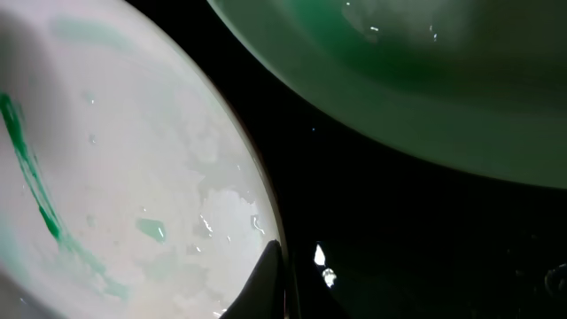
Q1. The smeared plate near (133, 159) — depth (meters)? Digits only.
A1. 0.122

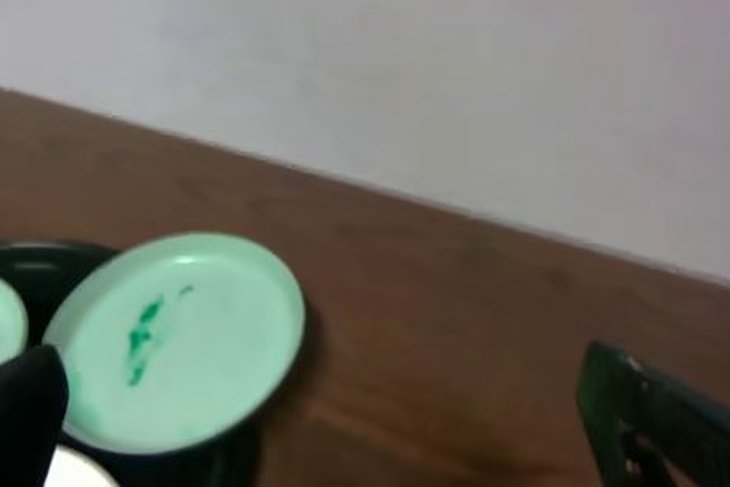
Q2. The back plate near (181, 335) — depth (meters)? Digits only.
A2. 0.386

